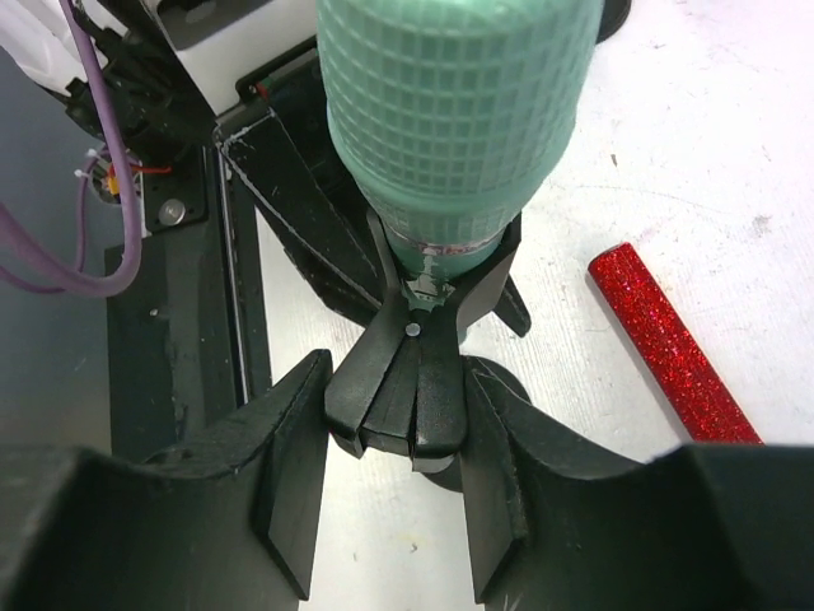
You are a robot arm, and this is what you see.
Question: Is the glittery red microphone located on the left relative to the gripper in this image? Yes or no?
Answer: no

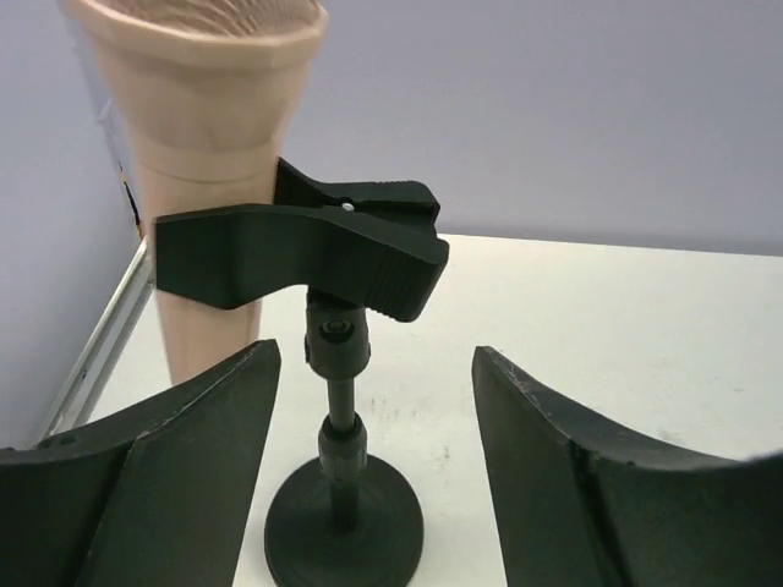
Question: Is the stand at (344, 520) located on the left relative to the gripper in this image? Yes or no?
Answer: yes

